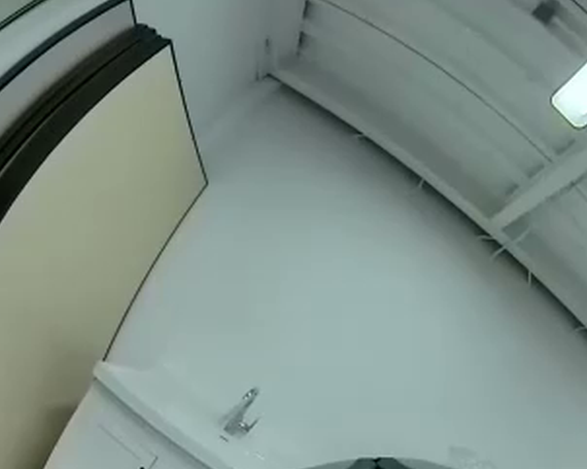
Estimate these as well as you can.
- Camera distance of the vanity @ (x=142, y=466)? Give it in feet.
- 2.7 feet
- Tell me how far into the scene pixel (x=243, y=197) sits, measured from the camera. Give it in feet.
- 6.3 feet
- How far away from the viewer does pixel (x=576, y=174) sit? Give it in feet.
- 3.7 feet
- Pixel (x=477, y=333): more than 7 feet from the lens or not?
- No
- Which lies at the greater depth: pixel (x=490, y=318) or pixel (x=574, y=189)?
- Pixel (x=490, y=318)
